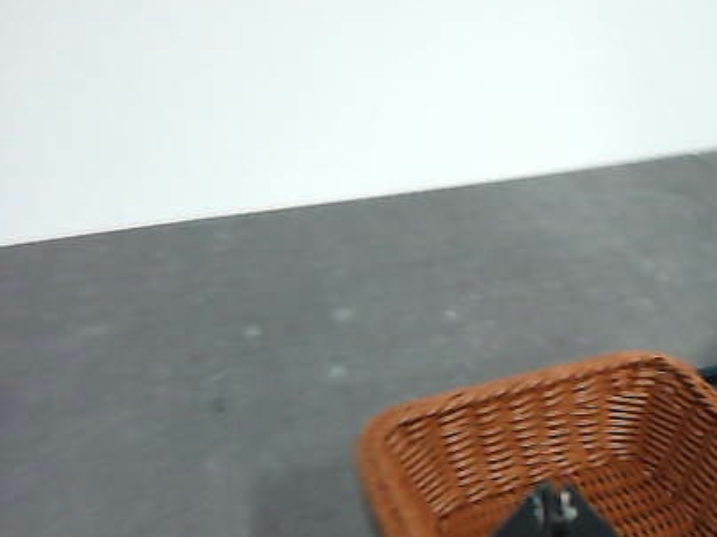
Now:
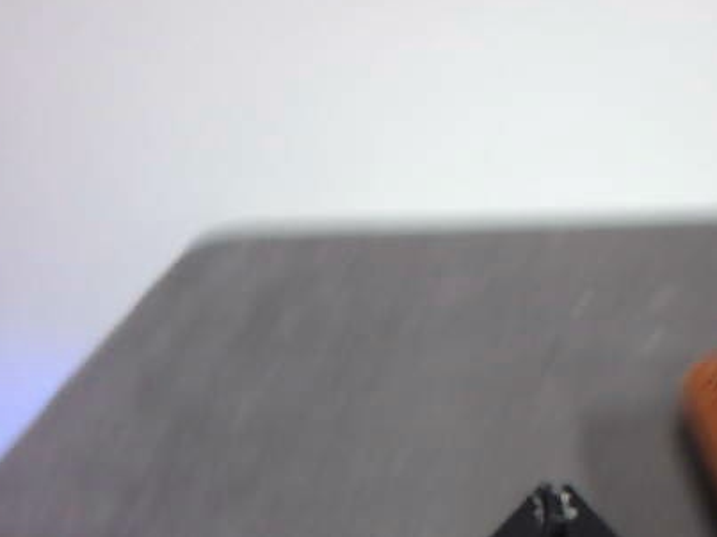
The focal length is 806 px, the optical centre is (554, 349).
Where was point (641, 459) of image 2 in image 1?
[331, 529]
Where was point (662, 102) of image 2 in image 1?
[315, 84]
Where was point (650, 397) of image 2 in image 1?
[337, 445]
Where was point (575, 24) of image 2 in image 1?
[191, 0]
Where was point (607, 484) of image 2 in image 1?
out of view
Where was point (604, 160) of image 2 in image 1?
[259, 154]
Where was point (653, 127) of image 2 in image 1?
[310, 112]
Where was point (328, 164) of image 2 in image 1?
out of view
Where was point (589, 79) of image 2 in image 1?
[222, 63]
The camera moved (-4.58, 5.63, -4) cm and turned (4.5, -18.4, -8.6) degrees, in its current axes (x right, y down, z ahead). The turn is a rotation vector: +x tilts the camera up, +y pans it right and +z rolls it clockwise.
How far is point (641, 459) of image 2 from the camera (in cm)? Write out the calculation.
In image 1: (331, 529)
Lens distortion: small
Without the rotation = (331, 529) rotated by (-4.5, 18.4, 8.6) degrees = (564, 573)
Disparity in y = 573 - 459 = 114 px
Pixels from centre = 573 - 349 = 224 px
Depth = (focal length * move down - pixels from centre * move ahead) / disparity = (806 * 5.63 - 224 * (-4)) / 114 = (4537.78 - (-896)) / 114 = 5433.78 / 114 = 47.7 cm
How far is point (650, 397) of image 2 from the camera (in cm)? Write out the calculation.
In image 1: (337, 445)
Lens distortion: small
Without the rotation = (337, 445) rotated by (-4.5, 18.4, 8.6) degrees = (583, 492)
Disparity in y = 492 - 397 = 95 px
Pixels from centre = 492 - 349 = 143 px
Depth = (focal length * move down - pixels from centre * move ahead) / disparity = (806 * 5.63 - 143 * (-4)) / 95 = (4537.78 - (-572)) / 95 = 5109.78 / 95 = 53.8 cm
